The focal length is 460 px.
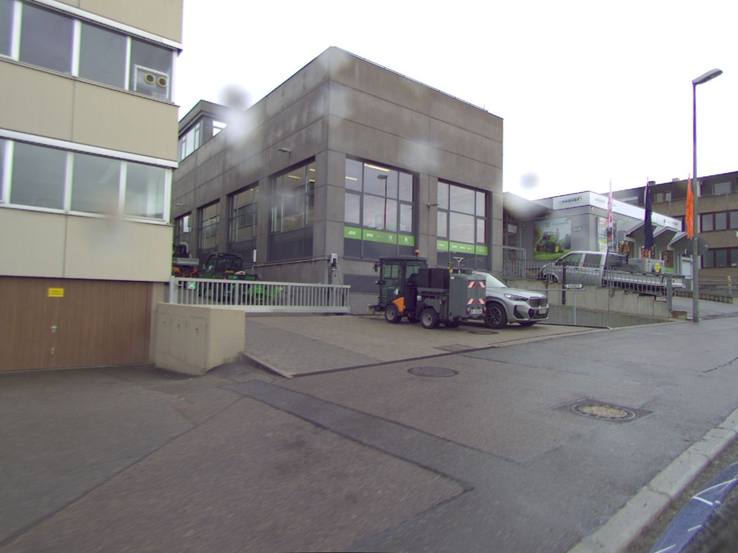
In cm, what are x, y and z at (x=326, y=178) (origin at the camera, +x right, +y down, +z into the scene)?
(-147, -325, 1556)

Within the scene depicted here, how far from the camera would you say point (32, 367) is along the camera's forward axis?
403 inches

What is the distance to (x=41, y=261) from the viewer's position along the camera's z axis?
10.3 metres

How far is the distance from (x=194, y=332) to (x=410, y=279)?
6.91m

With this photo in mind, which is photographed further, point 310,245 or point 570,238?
point 570,238

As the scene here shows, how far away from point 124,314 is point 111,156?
3930 millimetres

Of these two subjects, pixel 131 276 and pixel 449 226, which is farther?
pixel 449 226

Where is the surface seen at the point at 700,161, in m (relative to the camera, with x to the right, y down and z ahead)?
(10.91, -3.66, 15.79)

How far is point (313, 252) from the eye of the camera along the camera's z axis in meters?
15.9

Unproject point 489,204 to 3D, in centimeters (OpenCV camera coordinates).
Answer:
(550, -317, 2141)

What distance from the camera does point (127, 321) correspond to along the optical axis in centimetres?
1160

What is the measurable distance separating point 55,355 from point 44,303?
1202mm

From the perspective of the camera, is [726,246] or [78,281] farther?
[726,246]

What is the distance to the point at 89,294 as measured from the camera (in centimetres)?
1106

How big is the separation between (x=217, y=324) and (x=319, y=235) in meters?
8.14

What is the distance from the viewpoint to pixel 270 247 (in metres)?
19.0

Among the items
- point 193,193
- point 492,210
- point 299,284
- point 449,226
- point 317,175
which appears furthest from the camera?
point 193,193

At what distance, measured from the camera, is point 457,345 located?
31.9 ft

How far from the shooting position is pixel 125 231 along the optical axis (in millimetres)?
11471

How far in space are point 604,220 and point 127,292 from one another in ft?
91.2

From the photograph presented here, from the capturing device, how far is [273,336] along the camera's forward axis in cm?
998

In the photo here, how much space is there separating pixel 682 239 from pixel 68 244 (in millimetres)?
41686

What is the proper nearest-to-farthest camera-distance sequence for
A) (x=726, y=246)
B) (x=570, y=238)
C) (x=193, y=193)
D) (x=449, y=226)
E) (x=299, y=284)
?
(x=299, y=284), (x=449, y=226), (x=193, y=193), (x=570, y=238), (x=726, y=246)
